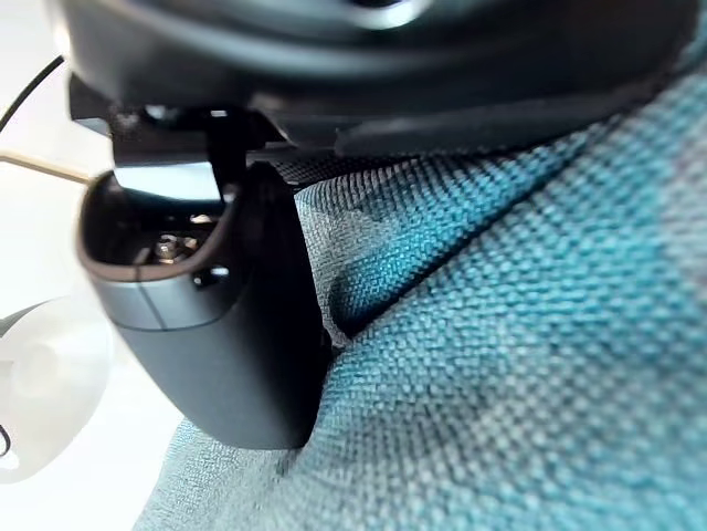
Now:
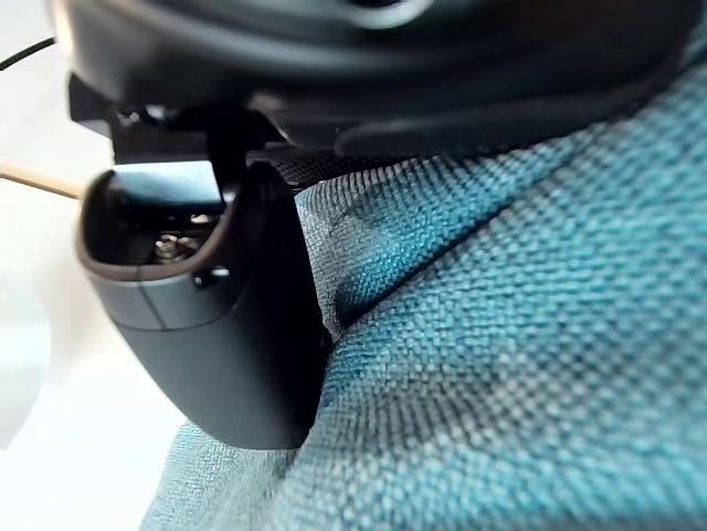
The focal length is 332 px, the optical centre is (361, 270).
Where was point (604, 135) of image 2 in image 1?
moved
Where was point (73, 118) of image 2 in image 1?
on the gripper
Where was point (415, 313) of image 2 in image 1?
moved
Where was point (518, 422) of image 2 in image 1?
moved
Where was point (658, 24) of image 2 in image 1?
on the gripper
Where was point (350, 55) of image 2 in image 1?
moved
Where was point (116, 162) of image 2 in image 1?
on the gripper
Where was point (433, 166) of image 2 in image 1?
moved
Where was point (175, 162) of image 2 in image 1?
moved
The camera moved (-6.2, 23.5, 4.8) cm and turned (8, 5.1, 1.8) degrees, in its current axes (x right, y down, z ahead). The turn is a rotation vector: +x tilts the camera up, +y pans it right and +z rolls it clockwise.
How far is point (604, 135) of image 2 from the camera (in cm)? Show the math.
Match in image 1: it moved, so can't triangulate
Depth ≈ 5.3 cm
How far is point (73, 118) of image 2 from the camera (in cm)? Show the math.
Match in image 1: it moves with the camera, so can't triangulate
Depth ≈ 5.7 cm
